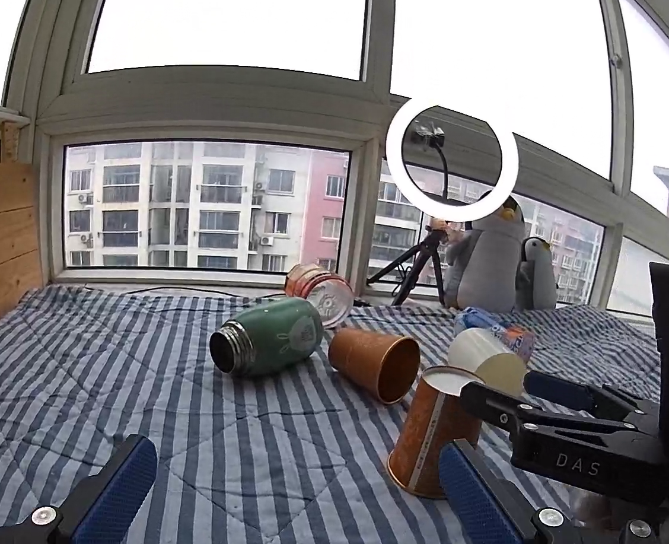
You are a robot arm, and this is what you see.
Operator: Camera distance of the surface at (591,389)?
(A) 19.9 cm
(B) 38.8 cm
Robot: (A)
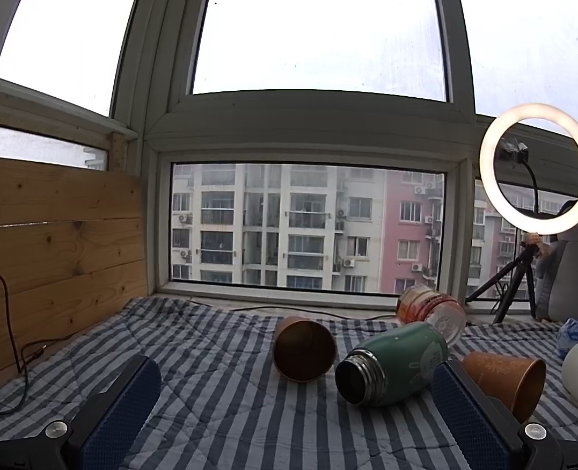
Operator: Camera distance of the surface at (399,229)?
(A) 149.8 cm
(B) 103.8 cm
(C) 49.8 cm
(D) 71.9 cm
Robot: (D)
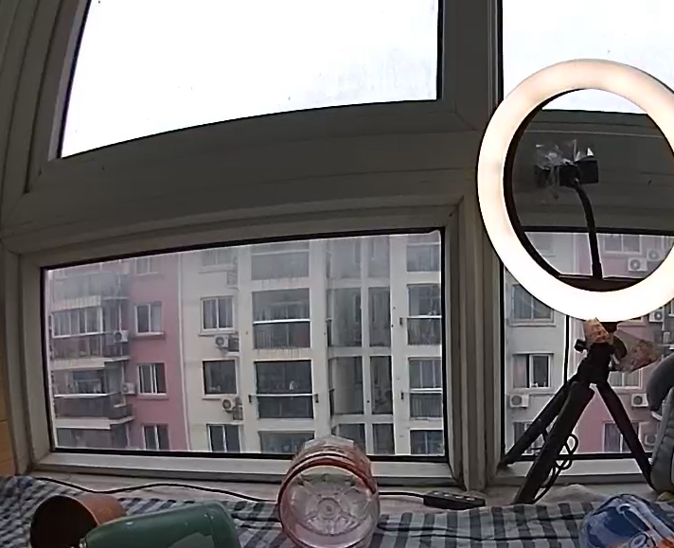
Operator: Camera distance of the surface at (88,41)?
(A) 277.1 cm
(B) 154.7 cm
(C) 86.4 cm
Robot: (C)
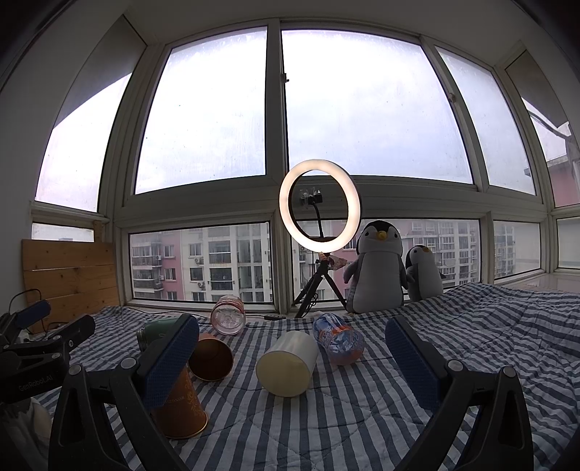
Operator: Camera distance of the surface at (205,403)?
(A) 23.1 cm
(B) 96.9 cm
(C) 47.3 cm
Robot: (A)
